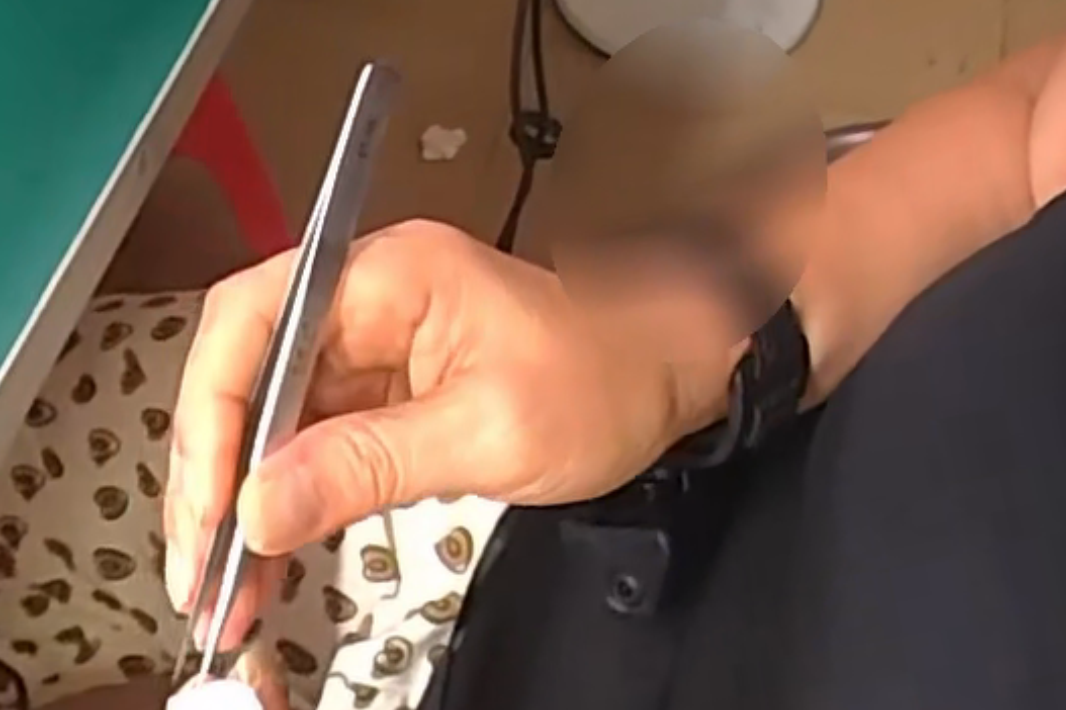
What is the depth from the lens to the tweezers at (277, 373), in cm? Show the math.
Opposite edges: (378, 61), (196, 676)
True size across the view: about 13.0 cm
Size in the image = sqrt((378 - 196)^2 + (676 - 61)^2) = 641 px
Focal length: about 1210 px
Distance = focal length * true size / size in the image = 1210 * 13.0 / 641 = 24.5 cm
